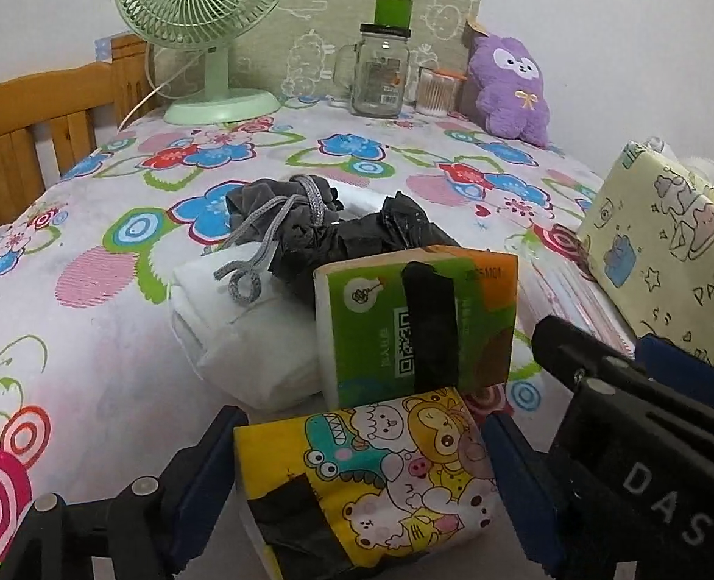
depth of the small swab jar at <434, 91>
[centimeters] No need to be exact. Answer: 54 centimeters
depth of the white folded cloth at <242, 338>
[centimeters] No need to be exact. Answer: 13 centimeters
depth of the green-and-orange tissue pack at <416, 332>
[centimeters] No need to be exact. Answer: 12 centimeters
depth of point <365, 8>
[centimeters] No need to be exact. Answer: 51 centimeters
depth of the floral table at <53, 277>
[centimeters] No need to be exact. Answer: 18 centimeters
depth of the purple plush at <510, 88>
[centimeters] No need to be exact. Answer: 50 centimeters
How far is the yellow cartoon-print tissue pack at <370, 478> from where the picture was taken, in centimeters? No need to be exact. Answer: 9 centimeters
Which is farther out, point <220, 314> or point <438, 397>? Answer: point <220, 314>
